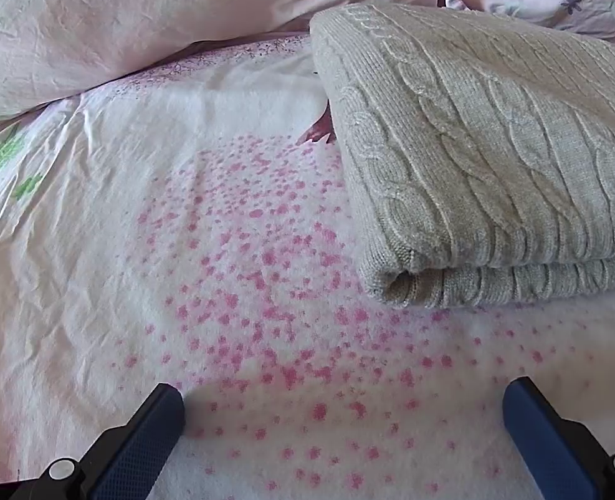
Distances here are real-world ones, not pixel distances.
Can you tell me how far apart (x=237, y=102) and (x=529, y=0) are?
24.7 cm

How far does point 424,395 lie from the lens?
10.2cm

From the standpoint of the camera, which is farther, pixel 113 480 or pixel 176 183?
pixel 176 183

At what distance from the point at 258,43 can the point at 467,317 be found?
25.8 cm

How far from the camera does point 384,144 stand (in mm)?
117

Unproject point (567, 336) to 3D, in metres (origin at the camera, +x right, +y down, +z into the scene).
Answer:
(0.089, 0.028, 0.109)

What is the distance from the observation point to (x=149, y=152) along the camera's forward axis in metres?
0.201

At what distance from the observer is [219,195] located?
169 mm

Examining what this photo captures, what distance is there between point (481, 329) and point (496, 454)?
41 mm

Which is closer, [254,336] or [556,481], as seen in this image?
[556,481]

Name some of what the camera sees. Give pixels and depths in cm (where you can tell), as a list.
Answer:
- grey cable-knit sweater (531, 158)
- pink flowered bed sheet (158, 257): 14.9 cm

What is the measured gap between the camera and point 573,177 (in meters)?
0.105

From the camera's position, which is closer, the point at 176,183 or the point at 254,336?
the point at 254,336

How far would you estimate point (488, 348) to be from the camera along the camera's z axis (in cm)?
10.9

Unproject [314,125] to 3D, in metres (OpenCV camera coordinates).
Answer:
(0.003, -0.064, 0.193)

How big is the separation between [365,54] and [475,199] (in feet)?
0.250

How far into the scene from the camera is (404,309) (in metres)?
0.123

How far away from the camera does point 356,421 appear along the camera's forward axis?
0.100 m
